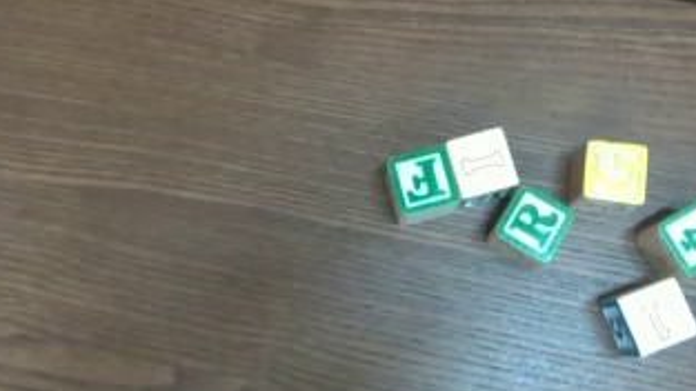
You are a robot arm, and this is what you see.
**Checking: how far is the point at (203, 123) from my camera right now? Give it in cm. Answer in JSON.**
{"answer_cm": 39.9}

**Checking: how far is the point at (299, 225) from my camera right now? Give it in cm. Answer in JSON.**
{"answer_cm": 38.4}

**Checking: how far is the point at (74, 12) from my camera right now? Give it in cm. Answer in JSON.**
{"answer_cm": 41.6}

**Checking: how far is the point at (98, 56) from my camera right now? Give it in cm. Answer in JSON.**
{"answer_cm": 41.0}

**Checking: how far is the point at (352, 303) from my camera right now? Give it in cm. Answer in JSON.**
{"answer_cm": 37.4}

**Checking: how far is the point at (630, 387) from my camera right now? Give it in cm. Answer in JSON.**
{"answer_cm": 36.0}

